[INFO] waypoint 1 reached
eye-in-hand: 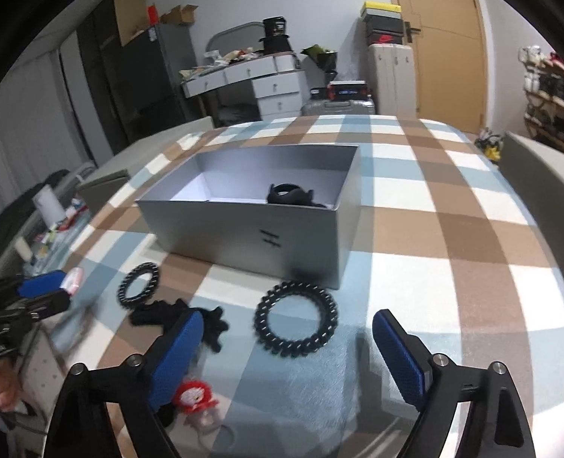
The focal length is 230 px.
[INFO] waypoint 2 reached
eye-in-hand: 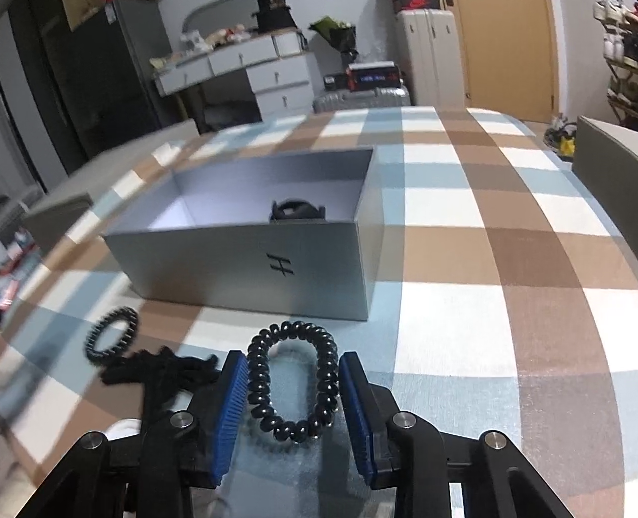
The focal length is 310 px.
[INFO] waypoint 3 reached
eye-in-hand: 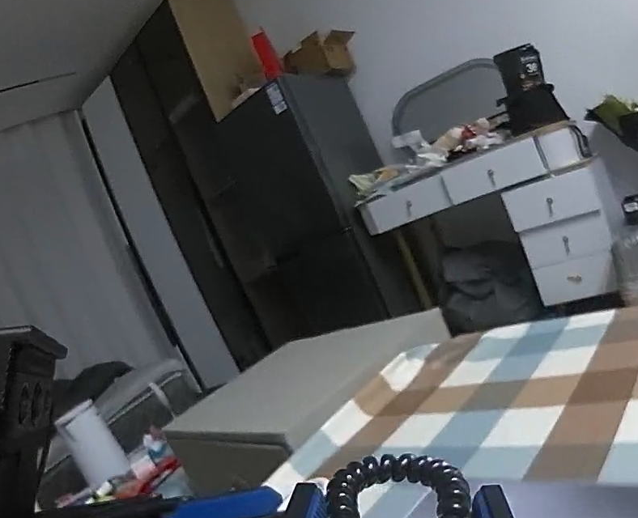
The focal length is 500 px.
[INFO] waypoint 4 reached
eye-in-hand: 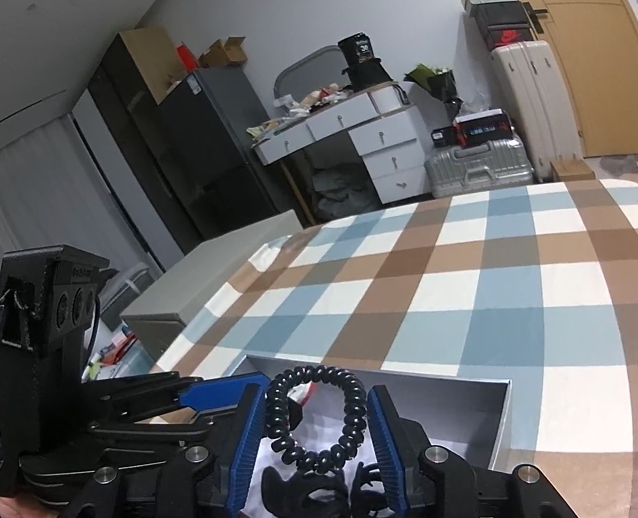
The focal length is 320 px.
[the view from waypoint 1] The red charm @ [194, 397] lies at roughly 0.1 m from the camera.
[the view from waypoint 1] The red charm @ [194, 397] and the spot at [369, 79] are 2.0 m apart.
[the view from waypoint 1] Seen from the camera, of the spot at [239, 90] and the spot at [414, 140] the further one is the spot at [239, 90].
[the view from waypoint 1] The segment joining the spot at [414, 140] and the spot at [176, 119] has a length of 2.0 m.
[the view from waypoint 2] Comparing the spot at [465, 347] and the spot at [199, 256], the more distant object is the spot at [199, 256].
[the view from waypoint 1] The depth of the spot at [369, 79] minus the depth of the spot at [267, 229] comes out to 1.3 m.
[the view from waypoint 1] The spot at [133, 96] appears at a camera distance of 1.6 m.
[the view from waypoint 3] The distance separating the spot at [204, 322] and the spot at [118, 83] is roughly 1.7 m.
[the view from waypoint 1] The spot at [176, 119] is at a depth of 1.7 m.
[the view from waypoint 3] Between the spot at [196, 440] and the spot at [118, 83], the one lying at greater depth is the spot at [118, 83].
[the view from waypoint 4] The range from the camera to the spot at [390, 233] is 0.5 m.
